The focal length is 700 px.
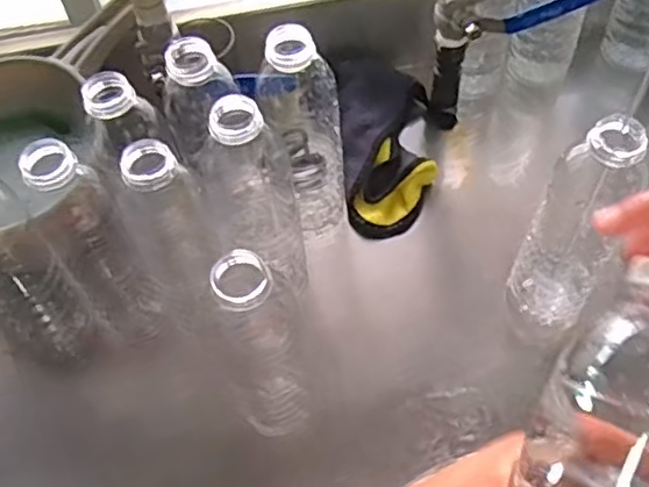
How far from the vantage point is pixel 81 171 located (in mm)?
447

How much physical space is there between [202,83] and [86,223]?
0.122 m

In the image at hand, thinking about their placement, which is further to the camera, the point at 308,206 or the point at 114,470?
the point at 308,206

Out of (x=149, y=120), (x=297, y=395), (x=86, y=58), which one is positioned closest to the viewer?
(x=149, y=120)

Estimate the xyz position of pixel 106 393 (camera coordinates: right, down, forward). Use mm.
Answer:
(-178, 122, 574)

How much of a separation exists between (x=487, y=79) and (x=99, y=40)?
378mm

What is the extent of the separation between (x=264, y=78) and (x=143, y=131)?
3.75 inches

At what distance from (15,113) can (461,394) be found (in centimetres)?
45.7

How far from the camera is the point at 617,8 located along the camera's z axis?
2.276ft

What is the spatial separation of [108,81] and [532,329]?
37.9 cm

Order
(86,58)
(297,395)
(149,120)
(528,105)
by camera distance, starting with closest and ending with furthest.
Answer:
(149,120), (297,395), (86,58), (528,105)

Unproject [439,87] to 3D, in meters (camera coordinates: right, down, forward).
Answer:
(0.111, -0.151, 0.680)

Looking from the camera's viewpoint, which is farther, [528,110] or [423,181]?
[528,110]

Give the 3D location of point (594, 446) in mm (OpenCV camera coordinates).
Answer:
(122, 91, 317)

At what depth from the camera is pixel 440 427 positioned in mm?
535

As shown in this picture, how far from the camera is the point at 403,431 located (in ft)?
1.750

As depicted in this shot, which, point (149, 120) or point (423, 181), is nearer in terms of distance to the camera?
point (149, 120)

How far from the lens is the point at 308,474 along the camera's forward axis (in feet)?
1.715

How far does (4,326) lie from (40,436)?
96mm

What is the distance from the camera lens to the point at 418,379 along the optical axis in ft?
1.807

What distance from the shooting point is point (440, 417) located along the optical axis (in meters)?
0.538

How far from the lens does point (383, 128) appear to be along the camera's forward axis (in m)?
0.666

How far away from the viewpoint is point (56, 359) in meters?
0.570
